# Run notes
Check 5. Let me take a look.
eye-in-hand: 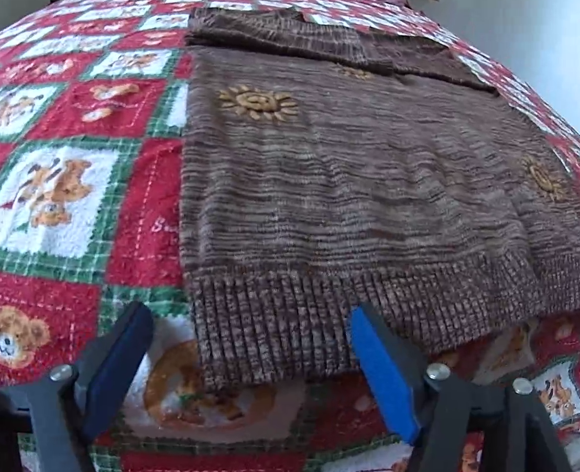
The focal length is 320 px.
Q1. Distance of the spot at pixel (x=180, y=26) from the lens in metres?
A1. approx. 0.350 m

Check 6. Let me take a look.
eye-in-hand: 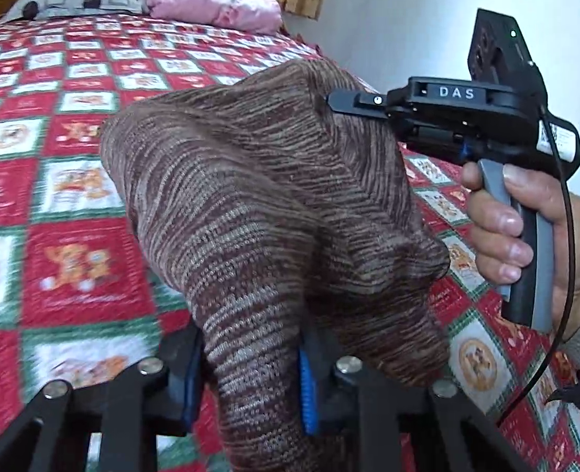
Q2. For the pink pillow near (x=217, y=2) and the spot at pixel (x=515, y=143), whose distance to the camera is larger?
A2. the pink pillow near (x=217, y=2)

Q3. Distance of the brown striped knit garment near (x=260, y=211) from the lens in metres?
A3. approx. 0.114 m

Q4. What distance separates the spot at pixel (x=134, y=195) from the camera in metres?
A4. approx. 0.123 m

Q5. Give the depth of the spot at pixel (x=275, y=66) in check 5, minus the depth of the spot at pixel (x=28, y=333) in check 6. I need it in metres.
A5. 0.134 m

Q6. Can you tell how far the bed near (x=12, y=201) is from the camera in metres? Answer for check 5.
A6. approx. 0.120 m

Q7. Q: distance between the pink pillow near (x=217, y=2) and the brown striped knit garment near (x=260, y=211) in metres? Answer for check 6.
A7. approx. 1.139 m

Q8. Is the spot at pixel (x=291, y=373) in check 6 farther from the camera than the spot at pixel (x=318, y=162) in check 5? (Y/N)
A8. N

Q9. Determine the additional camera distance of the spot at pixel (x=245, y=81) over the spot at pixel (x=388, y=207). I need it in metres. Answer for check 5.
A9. approx. 0.071 m

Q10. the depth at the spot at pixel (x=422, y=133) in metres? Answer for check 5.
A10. approx. 0.230 m

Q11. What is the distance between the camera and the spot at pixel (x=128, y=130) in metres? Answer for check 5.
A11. approx. 0.172 m

